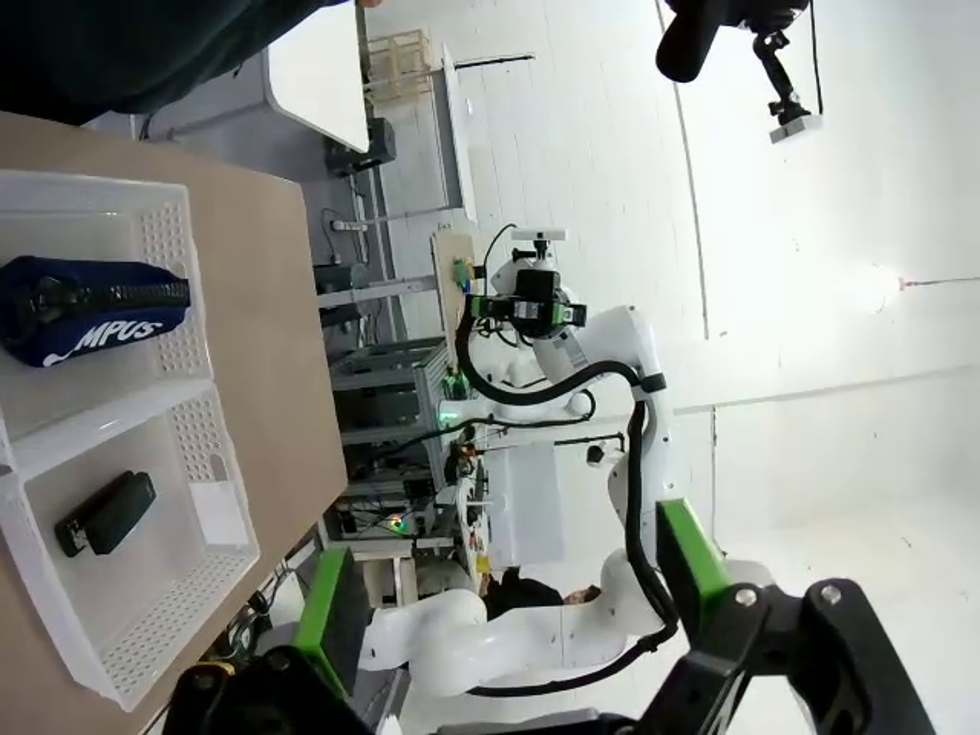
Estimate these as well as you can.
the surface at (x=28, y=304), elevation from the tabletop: 7.4 cm
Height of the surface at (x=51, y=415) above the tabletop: 0.0 cm
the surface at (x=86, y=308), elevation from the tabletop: 9.4 cm
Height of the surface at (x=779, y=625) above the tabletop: 46.6 cm
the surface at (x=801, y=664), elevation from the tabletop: 47.2 cm
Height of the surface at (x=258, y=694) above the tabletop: 36.4 cm
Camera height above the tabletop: 42.6 cm
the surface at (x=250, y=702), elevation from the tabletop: 36.4 cm
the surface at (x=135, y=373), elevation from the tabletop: 0.0 cm
